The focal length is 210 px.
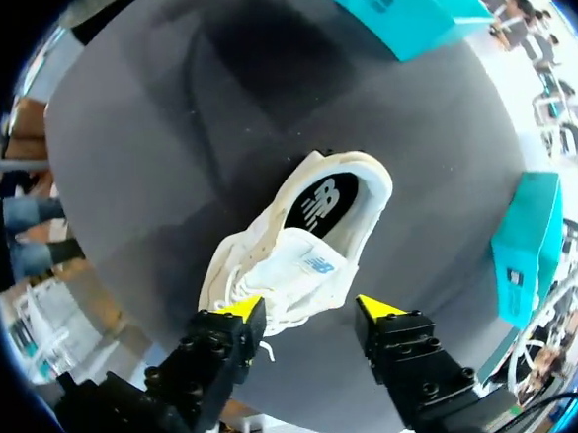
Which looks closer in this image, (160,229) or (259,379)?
(160,229)

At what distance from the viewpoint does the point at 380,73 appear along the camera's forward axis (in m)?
0.239

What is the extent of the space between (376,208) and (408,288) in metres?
0.215

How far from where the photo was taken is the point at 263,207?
0.254 m

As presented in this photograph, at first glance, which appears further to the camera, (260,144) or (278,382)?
(278,382)

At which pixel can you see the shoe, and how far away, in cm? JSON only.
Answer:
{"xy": [296, 239], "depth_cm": 15.7}

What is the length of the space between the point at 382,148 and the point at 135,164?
35.1cm

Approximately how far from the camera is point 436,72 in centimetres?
24.2

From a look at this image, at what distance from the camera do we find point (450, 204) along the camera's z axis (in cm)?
27.5

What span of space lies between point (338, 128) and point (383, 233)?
157 millimetres

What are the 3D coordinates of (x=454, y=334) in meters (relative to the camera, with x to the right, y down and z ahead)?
(0.397, 0.293, 0.323)

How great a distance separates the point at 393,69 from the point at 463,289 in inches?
17.73

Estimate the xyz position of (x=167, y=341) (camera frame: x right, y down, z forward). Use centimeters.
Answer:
(-22.0, 21.4, 26.9)

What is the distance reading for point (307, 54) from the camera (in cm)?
23.0

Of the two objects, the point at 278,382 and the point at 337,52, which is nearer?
the point at 337,52

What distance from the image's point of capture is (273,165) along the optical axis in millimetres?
249

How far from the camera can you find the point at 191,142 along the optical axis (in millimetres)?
237

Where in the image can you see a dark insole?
[326,203]

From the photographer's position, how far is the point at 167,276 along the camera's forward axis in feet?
0.841
